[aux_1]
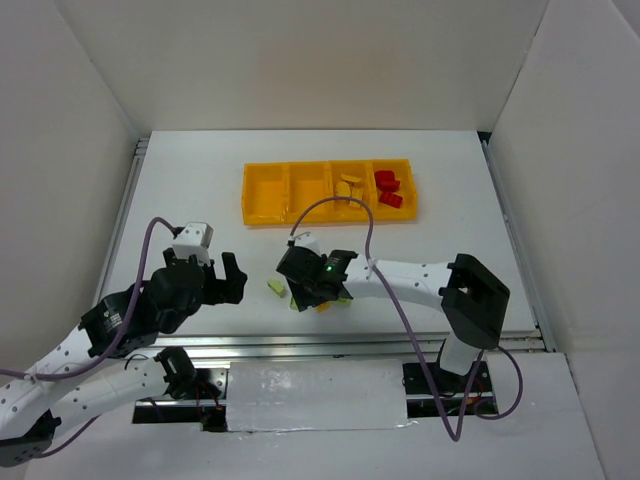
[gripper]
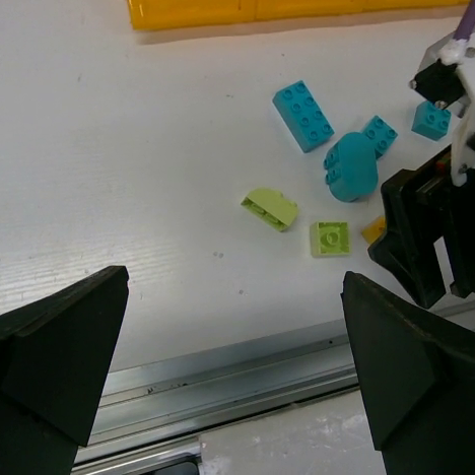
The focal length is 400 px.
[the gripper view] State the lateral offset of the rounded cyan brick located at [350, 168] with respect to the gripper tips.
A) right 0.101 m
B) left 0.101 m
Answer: A
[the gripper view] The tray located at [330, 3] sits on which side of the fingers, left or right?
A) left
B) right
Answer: B
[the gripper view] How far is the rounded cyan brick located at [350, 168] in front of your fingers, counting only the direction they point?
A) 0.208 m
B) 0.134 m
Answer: A
